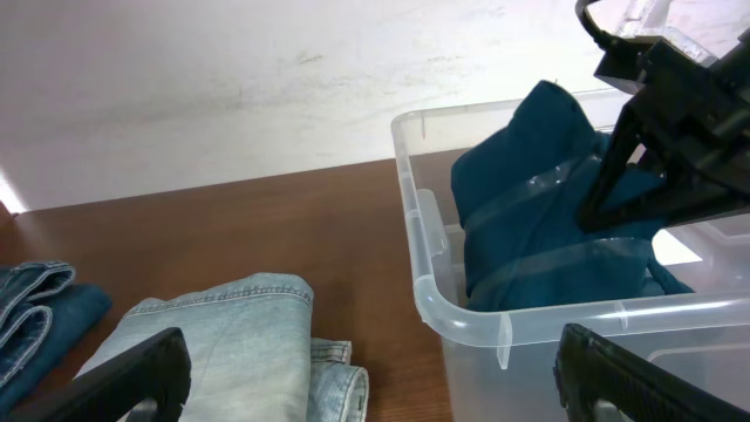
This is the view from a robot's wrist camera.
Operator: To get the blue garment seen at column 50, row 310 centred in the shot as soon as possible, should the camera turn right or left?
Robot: left
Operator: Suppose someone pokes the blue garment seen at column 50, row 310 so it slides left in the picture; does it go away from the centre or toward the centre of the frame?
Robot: away from the centre
